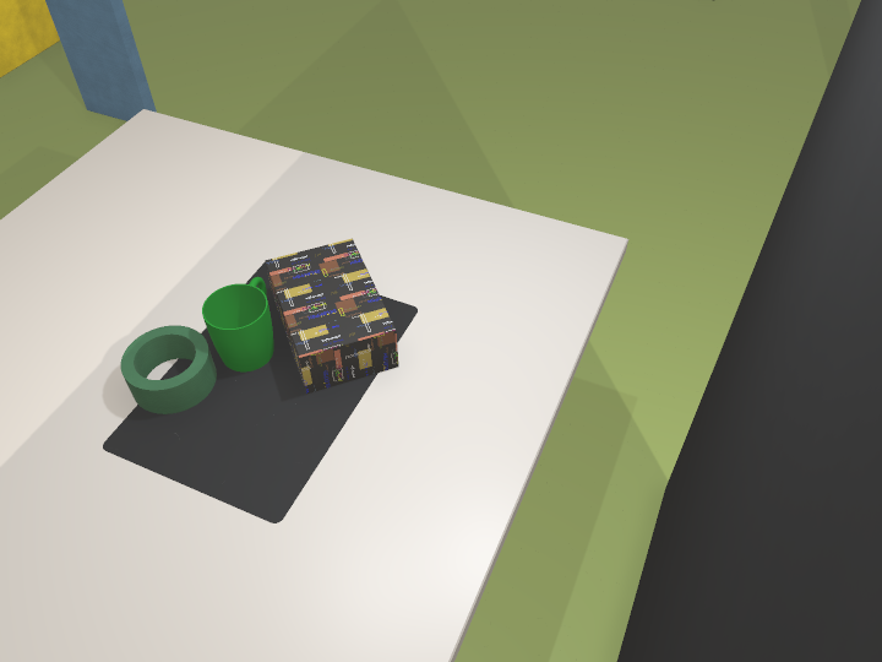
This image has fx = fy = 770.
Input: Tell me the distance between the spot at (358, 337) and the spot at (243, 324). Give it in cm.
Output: approximately 18.9 cm
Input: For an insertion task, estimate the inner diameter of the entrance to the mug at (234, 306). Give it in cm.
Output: approximately 7.8 cm
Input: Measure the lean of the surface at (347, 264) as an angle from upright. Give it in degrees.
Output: approximately 90 deg
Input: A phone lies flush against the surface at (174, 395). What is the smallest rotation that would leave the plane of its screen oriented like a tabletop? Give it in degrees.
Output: approximately 90 deg
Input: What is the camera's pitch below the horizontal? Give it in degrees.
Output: approximately 47 deg
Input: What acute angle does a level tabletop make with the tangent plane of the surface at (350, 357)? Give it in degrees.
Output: approximately 90 deg
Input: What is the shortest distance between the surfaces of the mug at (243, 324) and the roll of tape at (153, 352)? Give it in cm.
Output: approximately 0.7 cm
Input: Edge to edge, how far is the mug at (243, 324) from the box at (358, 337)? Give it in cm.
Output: approximately 0.8 cm
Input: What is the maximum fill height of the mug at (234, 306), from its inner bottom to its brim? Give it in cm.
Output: approximately 8.4 cm
